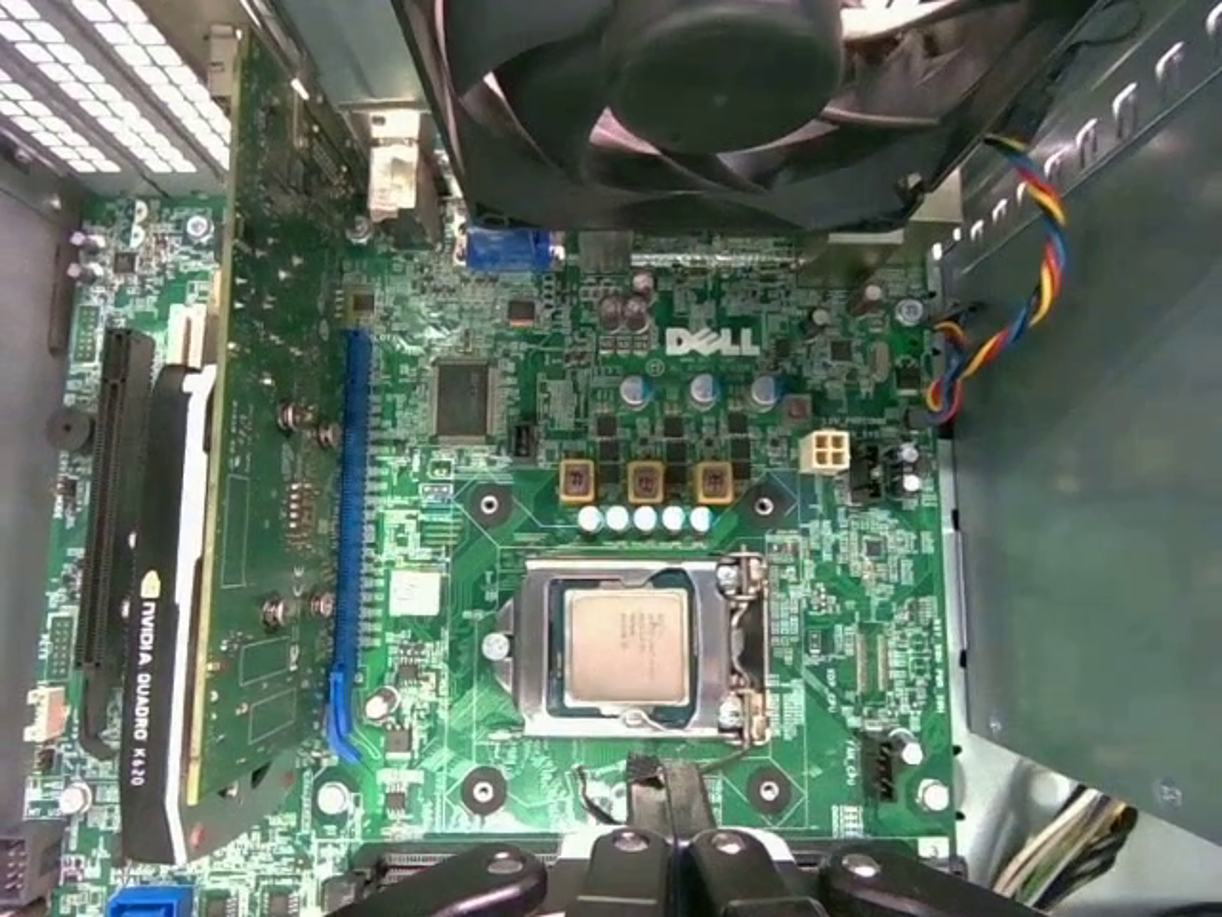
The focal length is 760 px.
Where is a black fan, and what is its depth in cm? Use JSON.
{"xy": [663, 115], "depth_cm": 12.2}
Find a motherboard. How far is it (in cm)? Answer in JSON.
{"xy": [554, 530], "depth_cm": 20.6}
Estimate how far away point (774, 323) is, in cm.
21.5
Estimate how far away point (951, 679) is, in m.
0.211
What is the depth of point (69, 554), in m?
0.201
